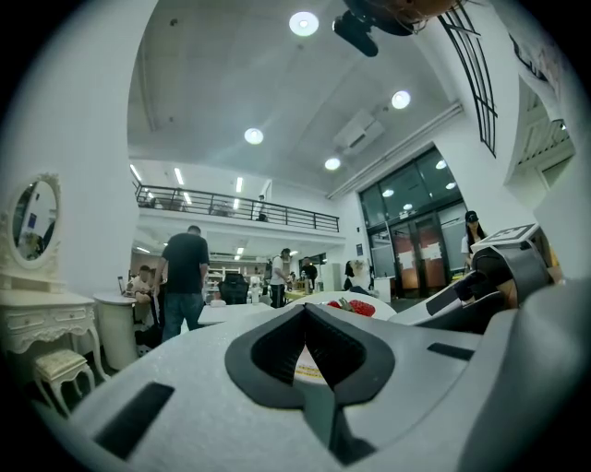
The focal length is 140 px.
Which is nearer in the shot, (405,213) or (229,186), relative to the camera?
(405,213)

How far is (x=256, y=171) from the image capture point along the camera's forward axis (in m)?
5.019

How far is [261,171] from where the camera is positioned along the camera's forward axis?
16.794 ft

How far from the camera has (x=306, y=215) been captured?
5.738 meters

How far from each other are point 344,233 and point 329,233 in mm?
1028

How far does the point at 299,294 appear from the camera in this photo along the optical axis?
252.6 centimetres

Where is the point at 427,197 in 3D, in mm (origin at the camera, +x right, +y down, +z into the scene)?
(4115, -1255, 3519)

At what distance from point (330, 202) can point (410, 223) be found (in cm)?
380.4

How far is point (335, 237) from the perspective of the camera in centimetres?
591.8

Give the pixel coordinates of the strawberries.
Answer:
[355, 307]

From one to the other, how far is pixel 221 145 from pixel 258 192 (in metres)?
3.169

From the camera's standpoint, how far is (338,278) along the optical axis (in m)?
6.129

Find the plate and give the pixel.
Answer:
[385, 312]

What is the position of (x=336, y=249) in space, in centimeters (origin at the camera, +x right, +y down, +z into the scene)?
(177.8, 64.0, 665.0)

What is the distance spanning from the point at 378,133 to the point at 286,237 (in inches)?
186.83

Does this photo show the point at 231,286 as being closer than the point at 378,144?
Yes

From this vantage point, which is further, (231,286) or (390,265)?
(390,265)

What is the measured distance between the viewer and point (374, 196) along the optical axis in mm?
5398

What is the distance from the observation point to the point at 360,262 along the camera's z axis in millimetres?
5111
